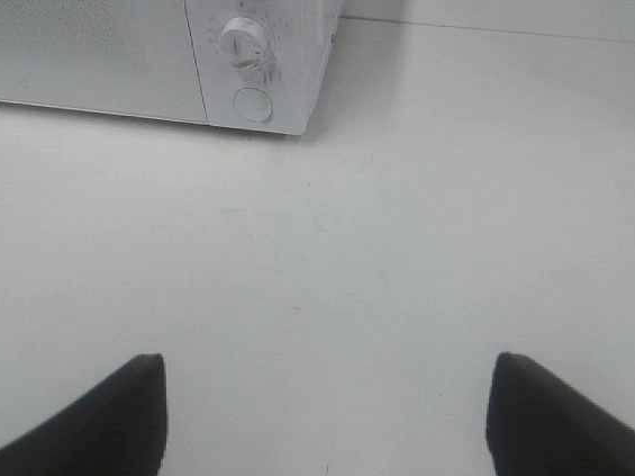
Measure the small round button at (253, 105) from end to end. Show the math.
Actual size: about 3.5 cm
Endpoints: (234, 105), (272, 105)
Size in pixels = 272 - 234 = 38 px
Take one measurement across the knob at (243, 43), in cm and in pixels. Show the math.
Actual size: about 3.7 cm
Endpoints: (225, 55), (265, 29)
Size in pixels = sqrt((265 - 225)^2 + (55 - 29)^2) = 48 px
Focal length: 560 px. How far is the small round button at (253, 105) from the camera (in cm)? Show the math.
Depth = focal length * actual size / size in pixels = 560 * 3.5 / 38 = 51.6 cm
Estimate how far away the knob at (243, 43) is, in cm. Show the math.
Depth = focal length * actual size / size in pixels = 560 * 3.7 / 48 = 43.2 cm
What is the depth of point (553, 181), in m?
0.510
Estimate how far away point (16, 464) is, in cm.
7.5
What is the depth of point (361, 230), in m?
0.470
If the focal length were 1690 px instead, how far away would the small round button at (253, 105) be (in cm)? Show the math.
Depth = focal length * actual size / size in pixels = 1690 * 3.5 / 38 = 155.7 cm
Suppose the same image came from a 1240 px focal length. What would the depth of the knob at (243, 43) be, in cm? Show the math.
Depth = focal length * actual size / size in pixels = 1240 * 3.7 / 48 = 95.6 cm
